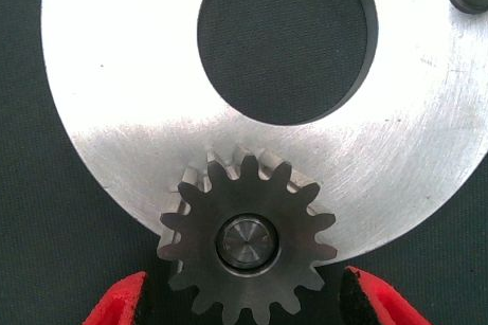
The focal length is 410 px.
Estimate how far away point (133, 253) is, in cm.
12.9
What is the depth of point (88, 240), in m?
0.13
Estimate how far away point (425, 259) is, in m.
0.13
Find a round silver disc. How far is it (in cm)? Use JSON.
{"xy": [140, 108], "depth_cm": 11.5}
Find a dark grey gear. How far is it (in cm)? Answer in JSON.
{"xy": [244, 246], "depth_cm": 9.3}
